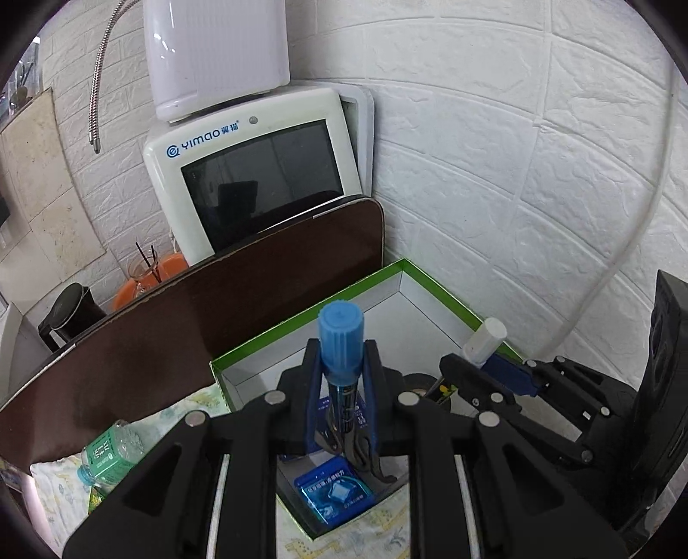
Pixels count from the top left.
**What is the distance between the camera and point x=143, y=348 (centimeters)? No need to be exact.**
19cm

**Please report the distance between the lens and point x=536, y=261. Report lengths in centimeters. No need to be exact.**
19cm

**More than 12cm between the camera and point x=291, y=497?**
yes

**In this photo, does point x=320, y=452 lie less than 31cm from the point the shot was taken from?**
yes

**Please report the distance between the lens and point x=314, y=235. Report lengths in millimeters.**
252mm

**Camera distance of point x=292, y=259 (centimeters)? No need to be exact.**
25cm

